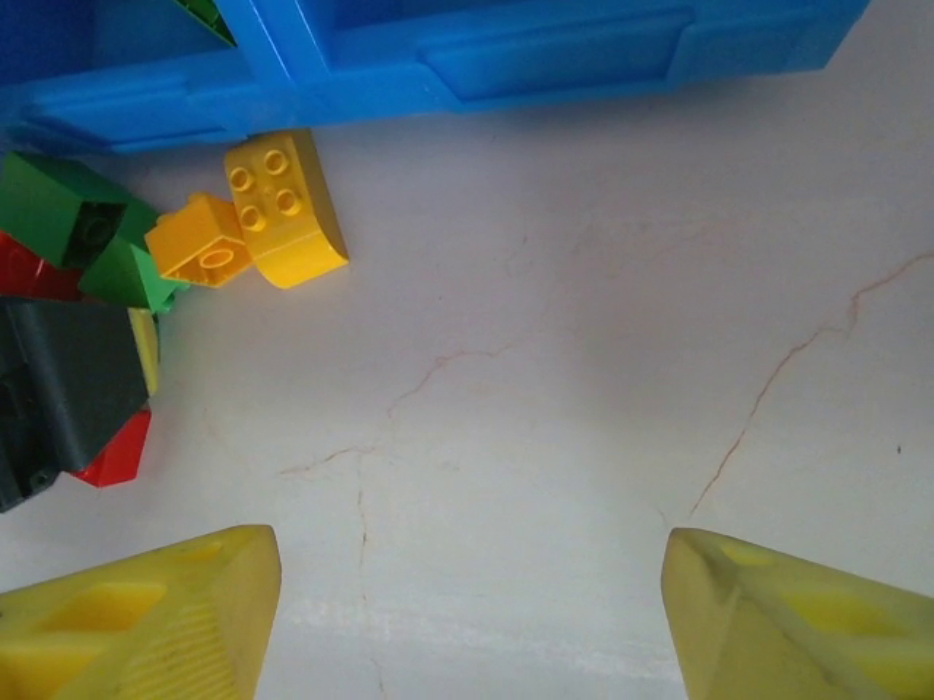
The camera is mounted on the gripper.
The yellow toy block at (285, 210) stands 2.3 cm high.
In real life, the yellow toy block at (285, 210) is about 5.7 cm long.
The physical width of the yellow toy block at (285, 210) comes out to 3.5 cm.
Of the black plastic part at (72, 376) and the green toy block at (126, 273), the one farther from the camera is the green toy block.
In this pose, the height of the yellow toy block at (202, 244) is 3.2 cm.
